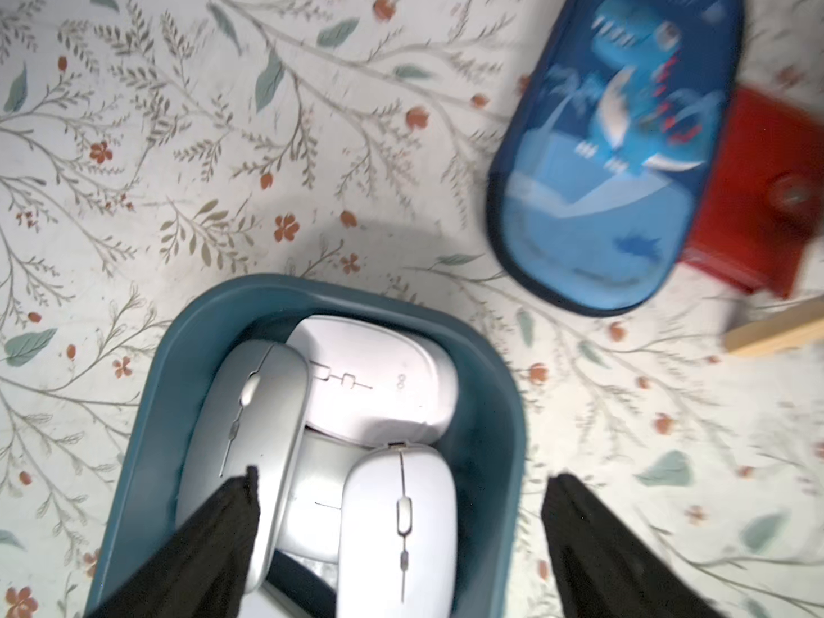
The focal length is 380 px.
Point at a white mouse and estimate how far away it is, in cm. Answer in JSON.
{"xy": [398, 509], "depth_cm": 17.0}
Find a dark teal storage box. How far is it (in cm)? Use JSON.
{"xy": [252, 307], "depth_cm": 18.8}
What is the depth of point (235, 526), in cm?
8.5
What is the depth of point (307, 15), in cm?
24.9
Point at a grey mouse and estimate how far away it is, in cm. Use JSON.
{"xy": [248, 429], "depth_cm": 17.7}
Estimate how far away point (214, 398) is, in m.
0.188
